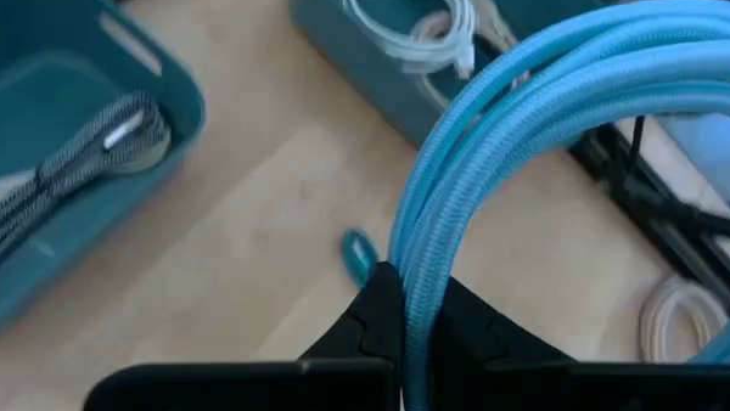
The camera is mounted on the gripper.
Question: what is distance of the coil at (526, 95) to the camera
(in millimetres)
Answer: The depth is 82 mm.

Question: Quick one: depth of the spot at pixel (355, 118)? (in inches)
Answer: Roughly 14.1 in from the viewpoint.

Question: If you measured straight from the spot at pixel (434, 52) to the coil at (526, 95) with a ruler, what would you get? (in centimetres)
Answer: approx 28.2 cm

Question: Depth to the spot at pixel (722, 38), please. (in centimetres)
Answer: Its depth is about 8.3 cm.

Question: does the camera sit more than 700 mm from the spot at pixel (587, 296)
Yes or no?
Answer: No

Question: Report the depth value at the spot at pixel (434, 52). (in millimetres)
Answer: That's 341 mm.

